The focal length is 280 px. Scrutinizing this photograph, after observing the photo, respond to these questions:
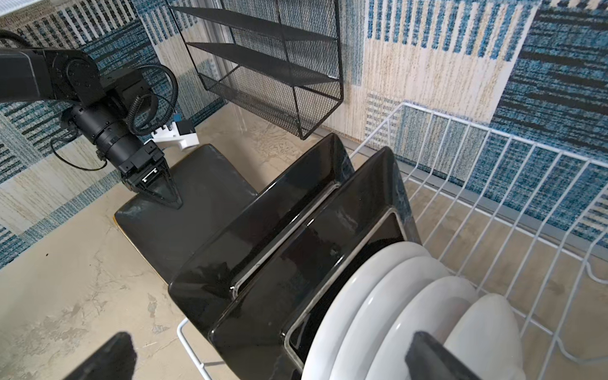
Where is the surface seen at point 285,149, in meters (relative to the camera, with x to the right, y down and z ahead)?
(-0.045, -0.082, 0.622)

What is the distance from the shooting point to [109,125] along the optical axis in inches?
15.56

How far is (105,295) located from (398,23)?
2.031 feet

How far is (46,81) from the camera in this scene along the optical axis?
0.314 metres

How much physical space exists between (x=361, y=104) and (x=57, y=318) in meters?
0.646

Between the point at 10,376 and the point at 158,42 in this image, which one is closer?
the point at 10,376

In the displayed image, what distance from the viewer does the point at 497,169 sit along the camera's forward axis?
473 millimetres

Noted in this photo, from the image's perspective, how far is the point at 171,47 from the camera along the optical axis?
0.666 meters

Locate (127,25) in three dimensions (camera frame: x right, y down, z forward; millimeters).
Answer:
(-384, -336, 574)

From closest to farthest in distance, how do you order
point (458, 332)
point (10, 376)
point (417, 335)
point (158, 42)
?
point (417, 335), point (458, 332), point (10, 376), point (158, 42)

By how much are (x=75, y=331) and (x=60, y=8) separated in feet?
1.773

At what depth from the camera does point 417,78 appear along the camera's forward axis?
0.476 m

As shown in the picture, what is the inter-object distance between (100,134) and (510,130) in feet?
1.939

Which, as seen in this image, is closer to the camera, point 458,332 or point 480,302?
point 458,332

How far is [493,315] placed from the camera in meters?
0.226

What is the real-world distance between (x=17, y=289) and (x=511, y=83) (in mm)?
851

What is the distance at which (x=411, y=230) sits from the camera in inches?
11.78

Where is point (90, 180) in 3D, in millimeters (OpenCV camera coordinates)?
(-521, -23, 633)

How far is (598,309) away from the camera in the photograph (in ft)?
1.234

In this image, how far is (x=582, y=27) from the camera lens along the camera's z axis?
33.2 centimetres

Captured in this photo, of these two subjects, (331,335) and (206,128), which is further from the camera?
(206,128)

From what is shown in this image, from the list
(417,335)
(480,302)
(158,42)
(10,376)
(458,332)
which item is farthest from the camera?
(158,42)

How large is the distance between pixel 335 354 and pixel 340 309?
0.029 m
